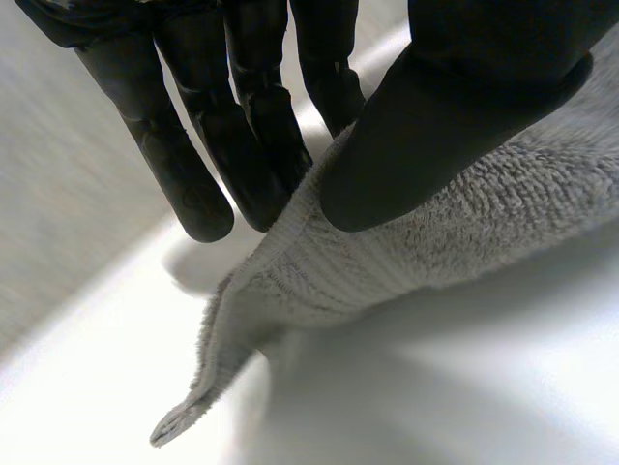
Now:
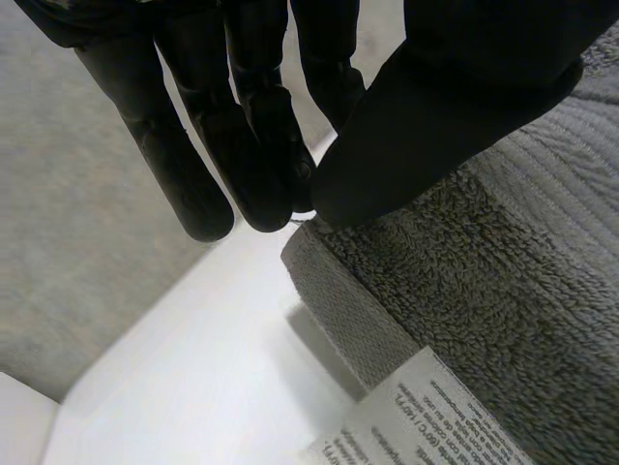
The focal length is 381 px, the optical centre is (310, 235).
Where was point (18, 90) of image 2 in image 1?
out of view
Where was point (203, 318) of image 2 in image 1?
[51, 372]
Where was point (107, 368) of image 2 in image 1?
out of view
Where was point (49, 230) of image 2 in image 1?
out of view
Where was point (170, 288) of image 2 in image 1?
[21, 340]
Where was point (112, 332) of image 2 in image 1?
out of view
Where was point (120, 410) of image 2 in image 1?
out of view
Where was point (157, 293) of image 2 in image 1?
[1, 347]
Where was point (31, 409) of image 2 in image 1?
out of view
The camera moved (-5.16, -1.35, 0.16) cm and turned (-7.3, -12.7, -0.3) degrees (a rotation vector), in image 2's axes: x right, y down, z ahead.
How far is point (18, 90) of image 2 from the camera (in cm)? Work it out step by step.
Match in image 1: out of view, so can't triangulate
Estimated depth ≈ 49.2 cm
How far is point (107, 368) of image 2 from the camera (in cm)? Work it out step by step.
Match in image 1: out of view, so can't triangulate
Estimated depth ≈ 54.3 cm
